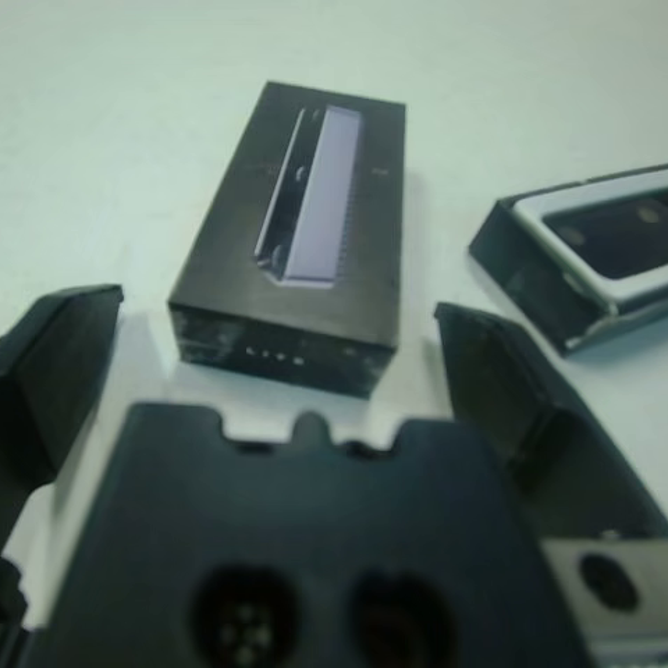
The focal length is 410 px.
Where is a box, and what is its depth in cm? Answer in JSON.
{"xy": [288, 291], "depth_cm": 9.9}
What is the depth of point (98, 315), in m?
0.101
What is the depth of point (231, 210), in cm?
11.3
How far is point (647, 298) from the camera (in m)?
0.114
